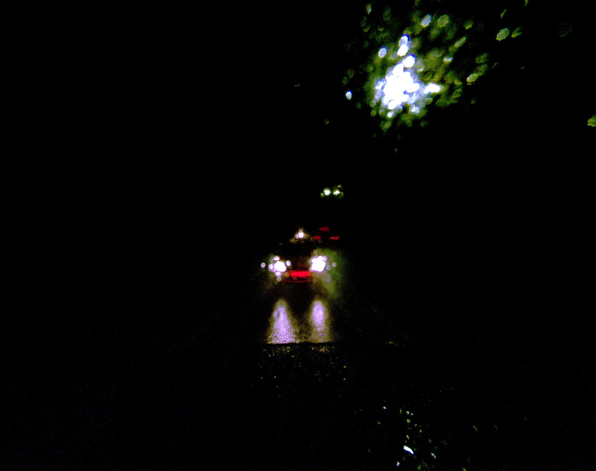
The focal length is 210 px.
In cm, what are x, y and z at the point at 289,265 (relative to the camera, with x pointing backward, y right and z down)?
(-620, -27, 83)

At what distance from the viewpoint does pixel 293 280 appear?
19.9 feet

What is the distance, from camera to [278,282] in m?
6.13

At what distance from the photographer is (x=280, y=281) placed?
614 cm

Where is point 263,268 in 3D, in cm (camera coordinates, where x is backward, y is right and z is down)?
(-1130, -193, 165)

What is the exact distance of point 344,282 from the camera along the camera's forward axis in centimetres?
745

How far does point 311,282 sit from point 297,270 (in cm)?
54

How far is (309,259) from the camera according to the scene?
657 centimetres

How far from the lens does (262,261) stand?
47.7 feet

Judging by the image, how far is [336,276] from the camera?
338 inches

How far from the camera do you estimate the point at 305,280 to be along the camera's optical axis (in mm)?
6081

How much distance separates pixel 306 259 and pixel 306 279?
866 mm

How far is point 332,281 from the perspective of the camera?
7.68 metres

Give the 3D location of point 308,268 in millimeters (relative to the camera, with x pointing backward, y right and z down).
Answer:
(-6196, 286, 915)
